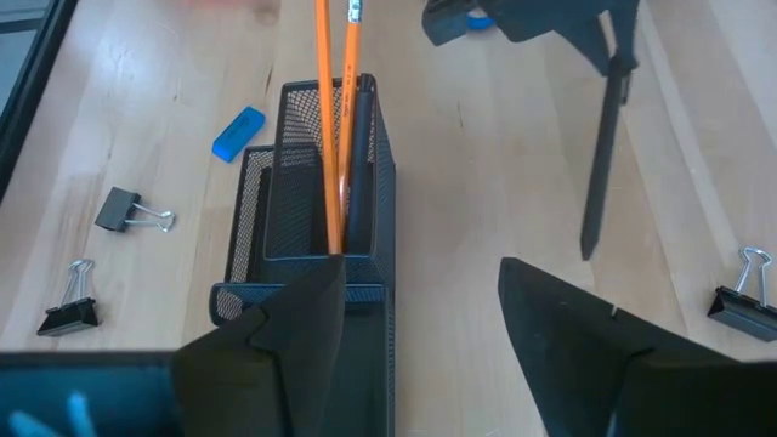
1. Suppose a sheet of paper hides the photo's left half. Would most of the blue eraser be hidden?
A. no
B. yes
B. yes
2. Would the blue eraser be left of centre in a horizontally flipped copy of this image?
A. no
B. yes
A. no
